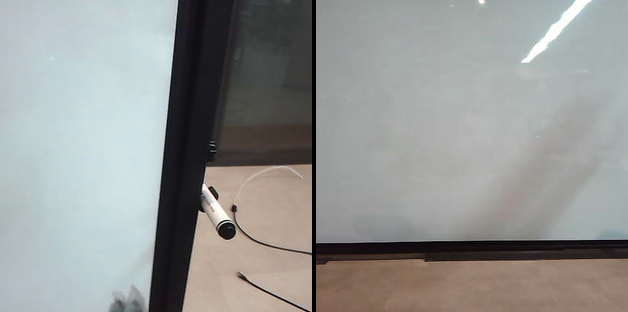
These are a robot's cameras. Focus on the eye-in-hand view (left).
<question>what's the side-to-side gap from the fingers to the white pen near (216, 212)
Measure in centimeters.</question>
<answer>right by 5.6 cm</answer>
